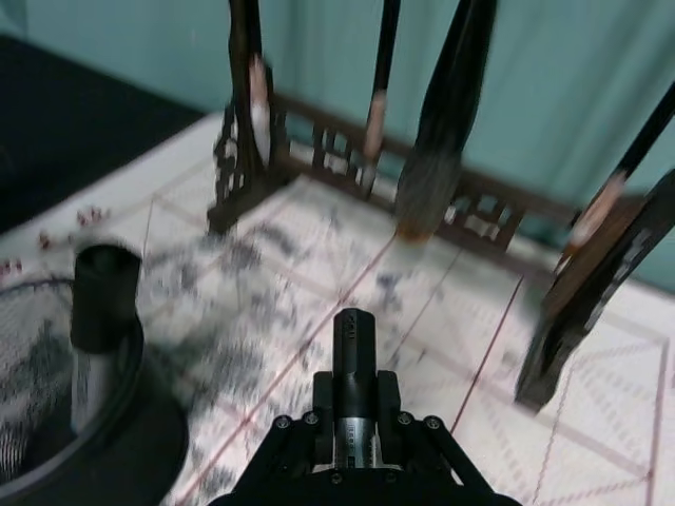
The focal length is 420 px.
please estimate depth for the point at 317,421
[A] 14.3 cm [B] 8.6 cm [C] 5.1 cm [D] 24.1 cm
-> A
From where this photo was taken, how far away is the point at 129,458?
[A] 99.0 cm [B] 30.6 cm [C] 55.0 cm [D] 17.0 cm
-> D
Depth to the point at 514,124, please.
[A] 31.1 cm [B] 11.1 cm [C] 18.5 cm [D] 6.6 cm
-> A
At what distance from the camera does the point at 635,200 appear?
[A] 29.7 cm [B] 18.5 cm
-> B
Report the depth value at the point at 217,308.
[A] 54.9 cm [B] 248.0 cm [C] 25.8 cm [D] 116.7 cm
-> C
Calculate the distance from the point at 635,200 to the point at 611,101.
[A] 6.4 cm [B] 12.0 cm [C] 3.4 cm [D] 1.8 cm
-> B
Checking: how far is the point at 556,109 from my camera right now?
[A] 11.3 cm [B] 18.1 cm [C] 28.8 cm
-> C
